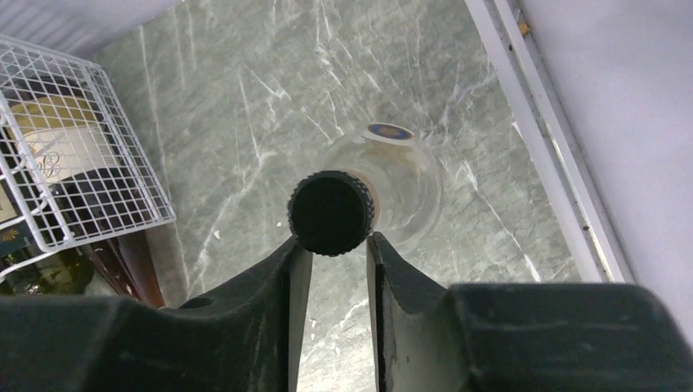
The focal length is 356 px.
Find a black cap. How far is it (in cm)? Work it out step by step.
Location: (331, 208)
Opposite edges: (289, 213), (373, 213)
Apparent size = 373 - 289 = 84 px
True size ≈ 2.9 cm
Depth = focal length * true size / apparent size = 356 * 2.9 / 84 = 12.3 cm
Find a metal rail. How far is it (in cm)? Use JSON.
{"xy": [543, 139], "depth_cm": 34.3}
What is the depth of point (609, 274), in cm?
34.5
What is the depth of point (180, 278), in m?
0.417
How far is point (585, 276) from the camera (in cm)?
34.0
